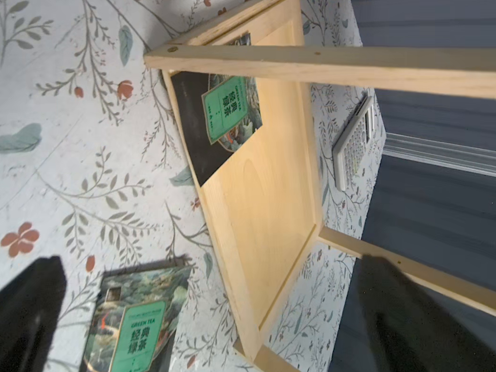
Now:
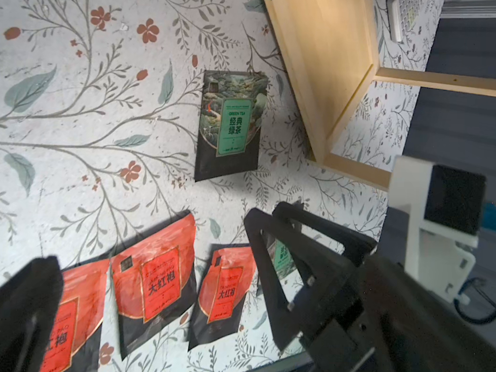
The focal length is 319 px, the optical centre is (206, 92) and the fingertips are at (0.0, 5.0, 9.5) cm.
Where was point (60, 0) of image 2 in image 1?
out of view
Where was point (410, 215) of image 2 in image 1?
out of view
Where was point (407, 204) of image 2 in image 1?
out of view
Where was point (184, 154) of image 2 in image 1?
out of view
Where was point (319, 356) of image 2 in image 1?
out of view
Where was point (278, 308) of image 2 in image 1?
out of view
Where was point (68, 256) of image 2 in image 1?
out of view
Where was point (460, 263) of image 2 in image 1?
out of view
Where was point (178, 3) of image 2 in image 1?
[76, 194]
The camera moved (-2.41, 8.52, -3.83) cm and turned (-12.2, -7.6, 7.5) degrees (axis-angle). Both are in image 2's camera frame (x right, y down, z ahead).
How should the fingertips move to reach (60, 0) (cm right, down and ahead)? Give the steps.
In image 1: out of view, so can't triangulate
Estimated depth ≈ 18.6 cm
Right of the camera ≈ -8.5 cm
Down from the camera ≈ -5.0 cm
Offset = (right, down, depth) - fingertips = (-8.5, -5.0, 18.6) - (0.0, 5.0, 9.5) = (-8.5, -10.0, 9.1) cm
Would the fingertips close on that exact spot? no
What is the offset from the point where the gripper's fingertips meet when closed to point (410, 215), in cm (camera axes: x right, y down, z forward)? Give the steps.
In image 1: out of view, so can't triangulate
Estimated depth ≈ 18.8 cm
Right of the camera ≈ 12.0 cm
Down from the camera ≈ 6.8 cm
Offset = (right, down, depth) - fingertips = (12.0, 6.8, 18.8) - (0.0, 5.0, 9.5) = (12.0, 1.8, 9.3) cm
Would the fingertips close on that exact spot? no
